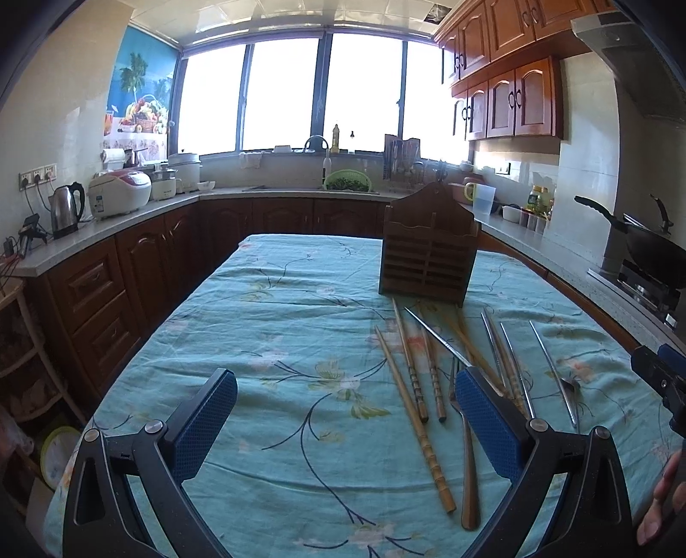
Let me know how far beyond pixel x=462, y=345 the wooden slatted utensil holder at x=428, y=262 sits along the viewing direction. I need it in centimetres. Tell me briefly.
Answer:
7.8cm.
How far back from the lens is pixel x=381, y=493? I need it in centimetres. Tell me briefly.
Answer:
The camera is 14.3cm from pixel x=381, y=493.
Which object lies further away from the lens, the teal flowered tablecloth at x=274, y=326 or pixel x=142, y=151? Tell me briefly.
Answer:
I think pixel x=142, y=151.
Depth estimate for pixel x=138, y=182, please. I need it in centimetres. Tell me briefly.
Answer:
Estimated at 83.1cm.
closer to camera: pixel x=511, y=335 or pixel x=161, y=363? Tell me briefly.
Answer:
Pixel x=161, y=363, by the look of it.
Estimate depth: pixel x=140, y=194. I need it in centimetres. Tell me briefly.
Answer:
I'd estimate 86.5cm.
